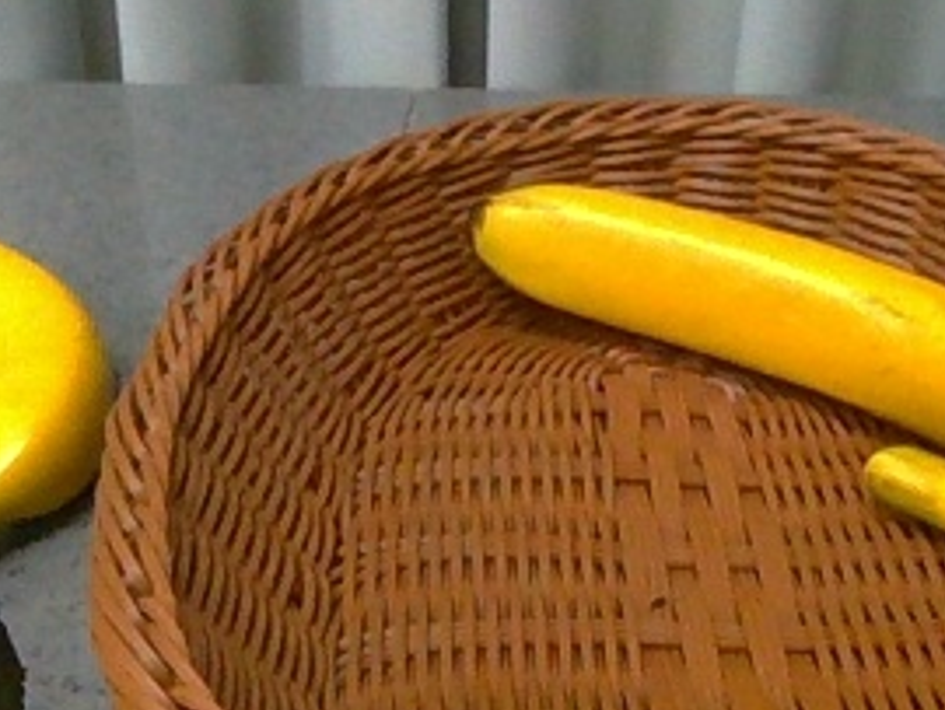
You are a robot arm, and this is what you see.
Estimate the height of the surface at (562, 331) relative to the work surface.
roughly 16 millimeters

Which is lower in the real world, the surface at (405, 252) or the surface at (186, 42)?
the surface at (186, 42)

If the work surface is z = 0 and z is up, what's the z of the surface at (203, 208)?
roughly 0 millimeters

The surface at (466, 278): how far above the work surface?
roughly 29 millimeters

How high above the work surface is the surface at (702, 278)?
roughly 46 millimeters

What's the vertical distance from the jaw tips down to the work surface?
roughly 160 millimeters

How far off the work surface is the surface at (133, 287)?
roughly 0 millimeters

